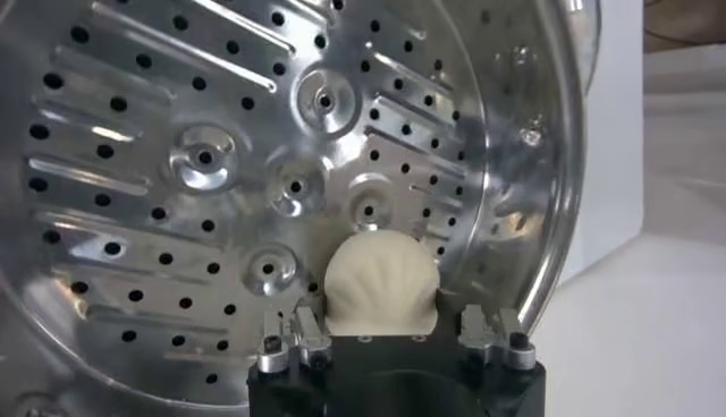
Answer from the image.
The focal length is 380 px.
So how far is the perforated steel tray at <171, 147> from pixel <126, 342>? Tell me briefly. About 108 mm.
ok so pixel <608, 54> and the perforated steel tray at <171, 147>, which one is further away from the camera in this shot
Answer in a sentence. My answer is pixel <608, 54>.
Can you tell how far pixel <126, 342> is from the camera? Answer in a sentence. Its depth is about 200 mm.
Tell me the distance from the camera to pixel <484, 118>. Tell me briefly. 258 mm.
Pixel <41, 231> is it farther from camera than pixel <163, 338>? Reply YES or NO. NO
